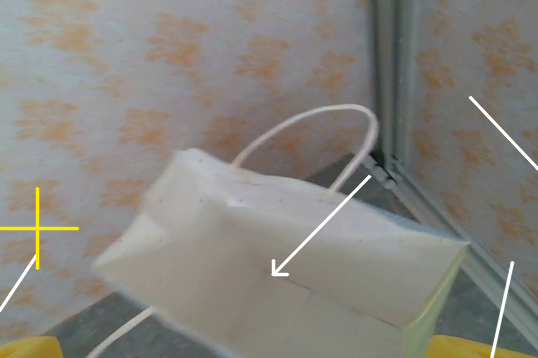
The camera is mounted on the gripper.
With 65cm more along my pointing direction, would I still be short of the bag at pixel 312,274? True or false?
false
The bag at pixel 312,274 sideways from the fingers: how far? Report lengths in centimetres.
right: 8.0
